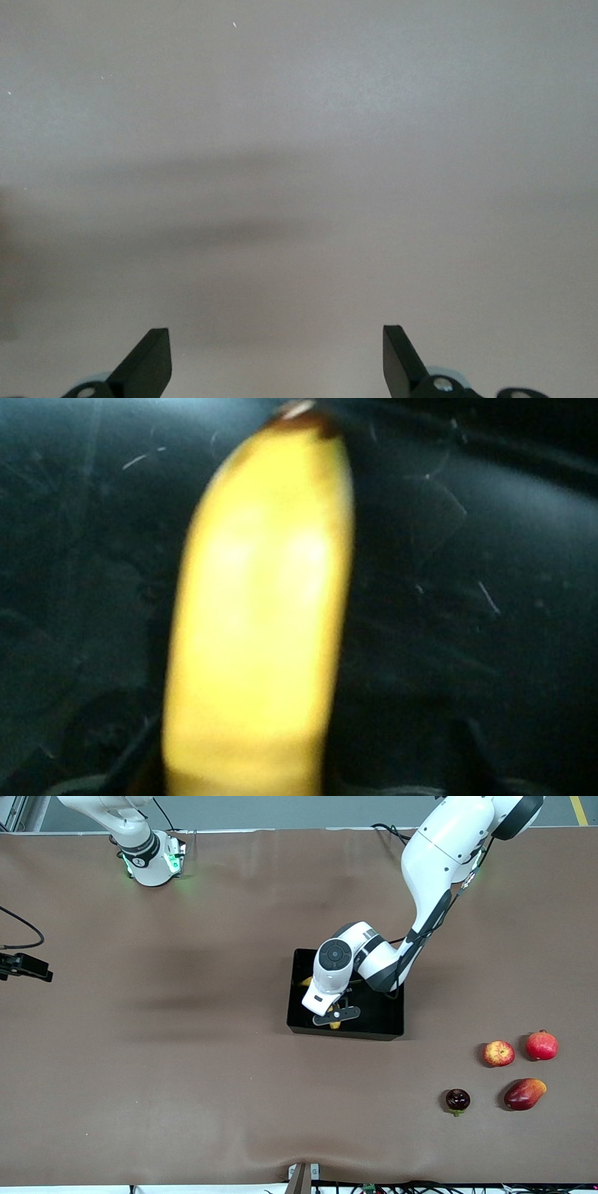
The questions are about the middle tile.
What planar nudge makes the fingers point straight at the banana at (258, 629), in centimetres? No need to be exact. Don't use digits.

One centimetre to the left / five centimetres up

